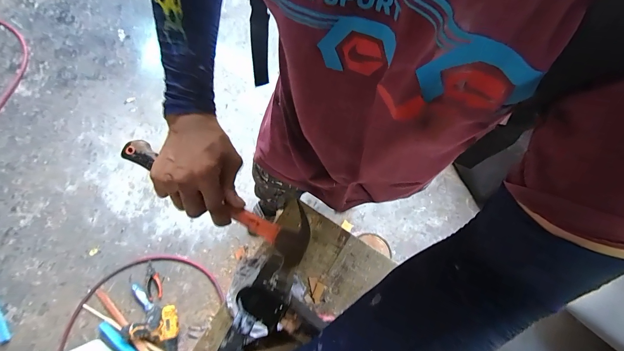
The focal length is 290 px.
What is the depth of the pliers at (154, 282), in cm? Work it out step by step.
Opposite edges: (152, 263), (152, 301)
Physical size across the view ≈ 16.3 cm
Size in pixels = 301 - 263 = 38 px
Distance = focal length · physical size / size in pixels = 290 · 16.3 / 38 = 124.4 cm
